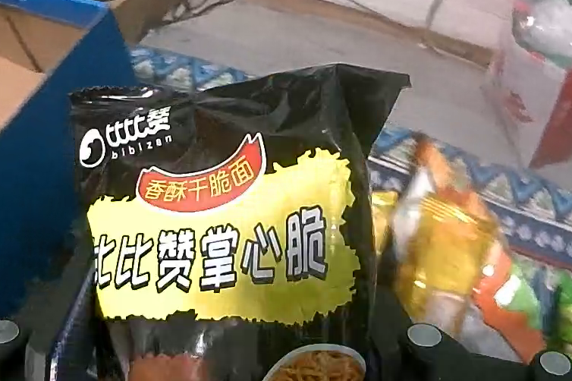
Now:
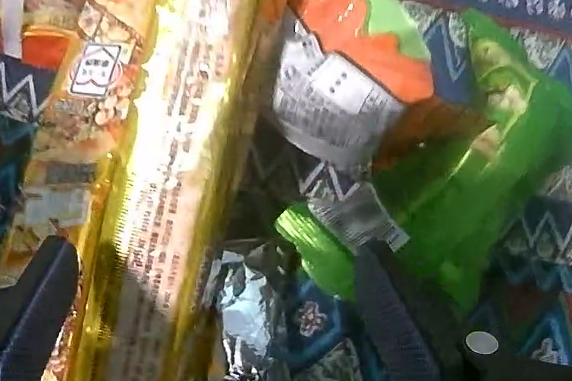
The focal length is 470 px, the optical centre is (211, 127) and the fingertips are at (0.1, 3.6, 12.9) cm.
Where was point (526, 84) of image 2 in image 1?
out of view
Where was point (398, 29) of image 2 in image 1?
[528, 307]
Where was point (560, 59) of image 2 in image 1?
out of view
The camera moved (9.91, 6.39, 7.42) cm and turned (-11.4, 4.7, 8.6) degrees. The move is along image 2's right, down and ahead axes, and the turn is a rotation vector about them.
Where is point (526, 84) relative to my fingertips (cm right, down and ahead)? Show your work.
Same point in image 1: out of view, so can't triangulate
Depth by eye: about 13.6 cm
Right of the camera: about 10.9 cm
Down from the camera: about -1.5 cm
Offset = (right, down, depth) - fingertips = (10.9, -1.5, 13.6) - (0.1, 3.6, 12.9) = (10.8, -5.1, 0.7) cm
If I closed now, would that point be between the fingertips? no
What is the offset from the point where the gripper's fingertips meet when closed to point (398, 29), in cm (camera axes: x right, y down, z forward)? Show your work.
Same point in image 1: (528, 307)
Lens distortion: too large to triangulate
Depth by eye: about 15.0 cm
Right of the camera: about 6.4 cm
Down from the camera: about -3.3 cm
Offset = (right, down, depth) - fingertips = (6.4, -3.3, 15.0) - (0.1, 3.6, 12.9) = (6.3, -6.9, 2.1) cm
If I closed now, would that point be between the fingertips? no
